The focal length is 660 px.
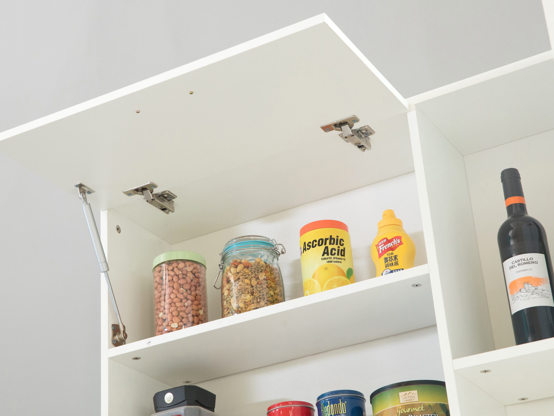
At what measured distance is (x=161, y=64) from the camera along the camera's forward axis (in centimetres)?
206

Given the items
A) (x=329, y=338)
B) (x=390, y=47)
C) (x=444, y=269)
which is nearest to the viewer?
(x=444, y=269)

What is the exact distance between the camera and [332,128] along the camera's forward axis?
1.26m

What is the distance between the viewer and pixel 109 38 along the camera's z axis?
2185 millimetres

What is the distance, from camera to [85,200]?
4.52ft

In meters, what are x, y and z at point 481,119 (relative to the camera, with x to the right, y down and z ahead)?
(0.39, -0.17, 1.25)

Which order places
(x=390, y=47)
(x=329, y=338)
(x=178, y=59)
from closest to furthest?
1. (x=329, y=338)
2. (x=390, y=47)
3. (x=178, y=59)

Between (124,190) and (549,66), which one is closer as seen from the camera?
(549,66)

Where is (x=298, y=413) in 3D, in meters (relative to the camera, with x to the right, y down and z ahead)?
(0.04, 0.38, 1.22)

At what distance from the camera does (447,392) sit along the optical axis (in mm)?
979

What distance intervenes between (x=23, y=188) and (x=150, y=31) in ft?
2.16

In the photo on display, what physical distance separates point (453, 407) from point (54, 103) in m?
1.73

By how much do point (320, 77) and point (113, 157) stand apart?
1.43ft

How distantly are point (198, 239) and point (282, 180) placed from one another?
33 cm

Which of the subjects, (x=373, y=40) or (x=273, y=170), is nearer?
(x=273, y=170)

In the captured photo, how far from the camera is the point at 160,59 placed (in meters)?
2.06

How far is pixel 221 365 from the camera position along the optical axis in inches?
56.1

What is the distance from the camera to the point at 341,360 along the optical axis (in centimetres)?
137

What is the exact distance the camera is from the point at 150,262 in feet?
5.05

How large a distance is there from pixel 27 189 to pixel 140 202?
86 centimetres

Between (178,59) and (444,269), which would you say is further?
(178,59)

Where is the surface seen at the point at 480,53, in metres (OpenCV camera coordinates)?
(0.49, -0.37, 1.56)

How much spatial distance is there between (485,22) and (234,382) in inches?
40.5
